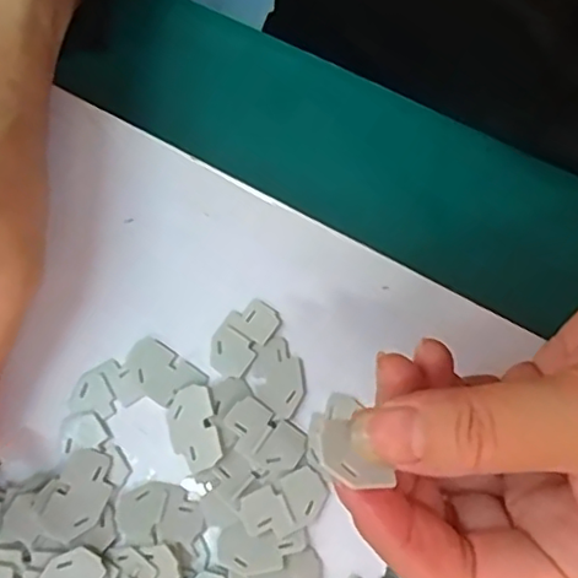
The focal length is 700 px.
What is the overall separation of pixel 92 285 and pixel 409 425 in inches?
5.33

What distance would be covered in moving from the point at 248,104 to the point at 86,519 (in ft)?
0.53

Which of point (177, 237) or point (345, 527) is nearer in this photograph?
point (345, 527)

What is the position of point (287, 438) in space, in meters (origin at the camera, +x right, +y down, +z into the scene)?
(0.000, 0.047, 0.227)

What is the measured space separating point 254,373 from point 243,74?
0.12 metres

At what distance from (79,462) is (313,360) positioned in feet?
0.27

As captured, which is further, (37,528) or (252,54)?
(252,54)

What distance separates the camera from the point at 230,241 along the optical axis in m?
0.25

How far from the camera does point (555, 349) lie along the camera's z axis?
0.21 metres

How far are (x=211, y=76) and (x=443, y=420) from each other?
0.585ft

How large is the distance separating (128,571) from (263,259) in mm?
106

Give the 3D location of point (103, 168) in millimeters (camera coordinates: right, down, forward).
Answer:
(-68, -45, 261)

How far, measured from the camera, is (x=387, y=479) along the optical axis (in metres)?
0.17

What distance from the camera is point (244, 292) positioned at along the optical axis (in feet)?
0.80

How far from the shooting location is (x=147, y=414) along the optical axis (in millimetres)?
237

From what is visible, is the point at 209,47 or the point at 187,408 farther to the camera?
the point at 209,47

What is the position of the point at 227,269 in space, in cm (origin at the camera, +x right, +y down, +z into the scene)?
(-2.1, -0.8, 24.8)

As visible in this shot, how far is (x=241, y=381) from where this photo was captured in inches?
9.25

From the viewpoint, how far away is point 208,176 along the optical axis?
0.26 meters

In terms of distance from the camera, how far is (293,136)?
0.28 meters

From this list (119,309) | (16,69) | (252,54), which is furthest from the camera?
(252,54)

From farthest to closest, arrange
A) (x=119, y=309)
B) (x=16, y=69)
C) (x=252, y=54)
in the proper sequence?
(x=252, y=54) → (x=119, y=309) → (x=16, y=69)

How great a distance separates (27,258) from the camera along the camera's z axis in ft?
0.72
